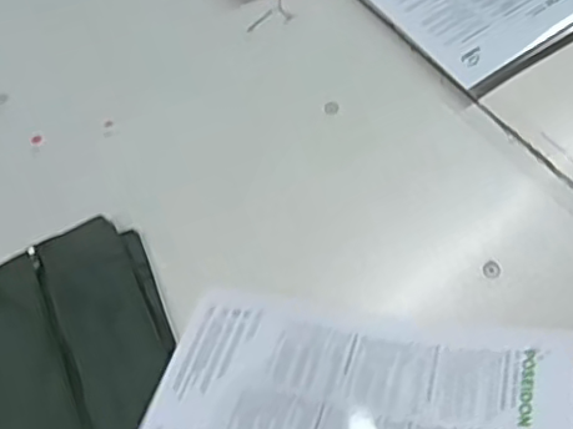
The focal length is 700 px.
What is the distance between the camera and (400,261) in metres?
0.588

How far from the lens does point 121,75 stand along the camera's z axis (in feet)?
2.400

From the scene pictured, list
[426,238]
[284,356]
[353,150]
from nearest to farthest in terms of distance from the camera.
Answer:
[284,356], [426,238], [353,150]

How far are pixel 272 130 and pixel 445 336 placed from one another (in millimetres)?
257

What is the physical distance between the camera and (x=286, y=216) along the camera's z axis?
2.051ft

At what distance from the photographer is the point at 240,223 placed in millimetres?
631

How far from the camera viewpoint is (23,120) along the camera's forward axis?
727 mm

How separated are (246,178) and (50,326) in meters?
0.194

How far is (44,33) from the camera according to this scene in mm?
779

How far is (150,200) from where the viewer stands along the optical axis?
0.655m

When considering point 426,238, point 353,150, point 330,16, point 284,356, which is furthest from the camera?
point 330,16

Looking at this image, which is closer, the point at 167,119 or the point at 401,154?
the point at 401,154

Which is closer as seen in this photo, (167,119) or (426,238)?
(426,238)

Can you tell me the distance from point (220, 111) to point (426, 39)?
0.213m

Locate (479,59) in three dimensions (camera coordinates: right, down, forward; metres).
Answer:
(0.186, -0.150, 0.642)

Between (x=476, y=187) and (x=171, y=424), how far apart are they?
306mm

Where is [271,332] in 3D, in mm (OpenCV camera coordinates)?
(-8, 85, 535)

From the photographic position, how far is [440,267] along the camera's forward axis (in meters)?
0.574

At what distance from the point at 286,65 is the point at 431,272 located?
26.6 centimetres

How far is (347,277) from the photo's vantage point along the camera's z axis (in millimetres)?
591

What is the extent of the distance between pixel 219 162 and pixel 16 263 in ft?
0.596

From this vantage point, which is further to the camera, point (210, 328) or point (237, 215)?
point (237, 215)

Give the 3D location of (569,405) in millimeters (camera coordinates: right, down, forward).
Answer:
(186, 126, 445)
